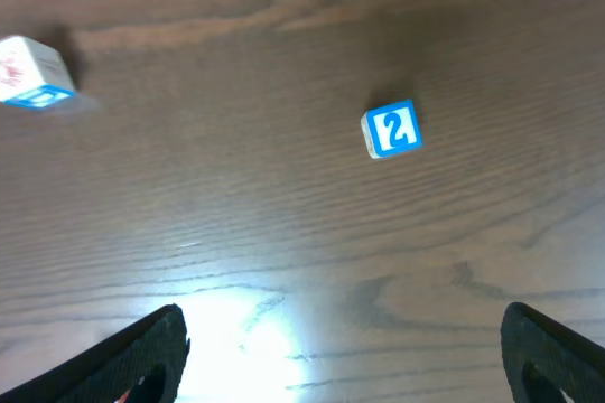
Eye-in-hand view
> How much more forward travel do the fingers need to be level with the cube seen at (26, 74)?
149 mm
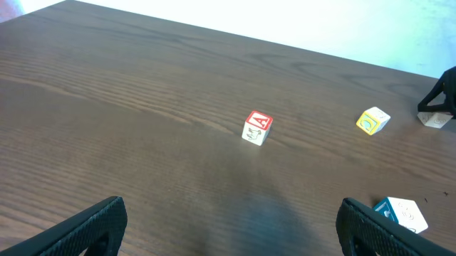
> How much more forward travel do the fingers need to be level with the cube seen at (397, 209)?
109 mm
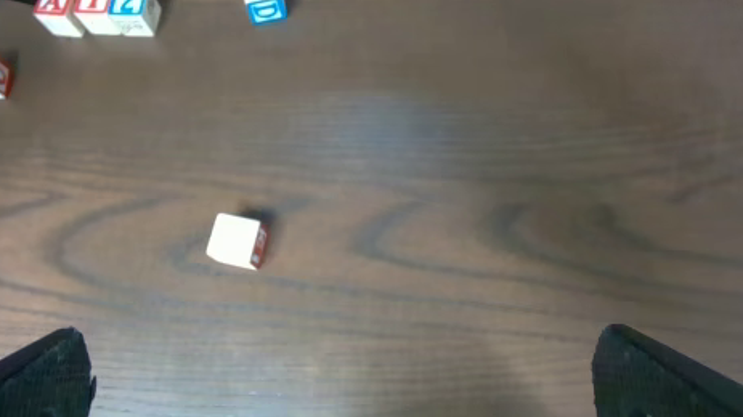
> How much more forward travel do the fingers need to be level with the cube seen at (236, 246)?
229 mm
